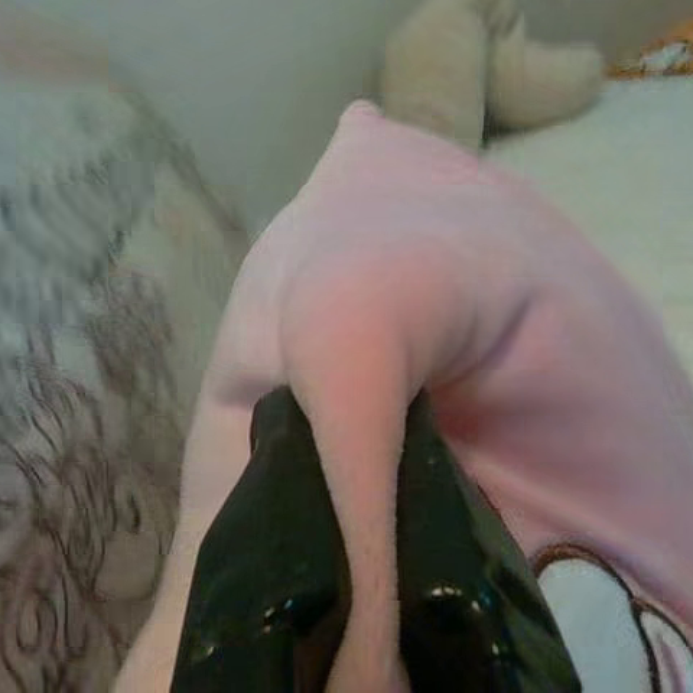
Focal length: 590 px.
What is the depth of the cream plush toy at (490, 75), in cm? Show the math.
True size ≈ 38.6 cm
Edges: (381, 75), (602, 75)
Size in the image = 602 − 381 = 221 px
Depth = focal length × true size ÷ size in the image = 590 × 38.6 ÷ 221 = 103.0 cm
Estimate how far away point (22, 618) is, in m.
0.16
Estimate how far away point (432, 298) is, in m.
0.09
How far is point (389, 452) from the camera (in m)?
0.07
